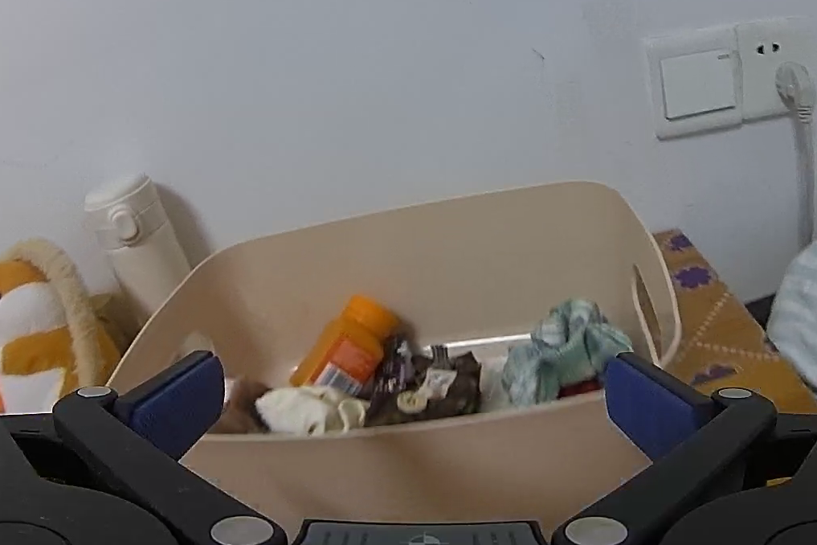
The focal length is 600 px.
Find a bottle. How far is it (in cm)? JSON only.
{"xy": [344, 359], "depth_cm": 38.0}
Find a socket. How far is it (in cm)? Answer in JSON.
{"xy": [777, 40], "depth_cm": 44.8}
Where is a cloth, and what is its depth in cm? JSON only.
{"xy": [571, 345], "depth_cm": 30.5}
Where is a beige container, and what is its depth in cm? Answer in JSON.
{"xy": [482, 265], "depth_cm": 41.5}
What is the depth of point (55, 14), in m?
0.426
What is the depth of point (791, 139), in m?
0.489
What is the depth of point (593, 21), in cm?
44.8
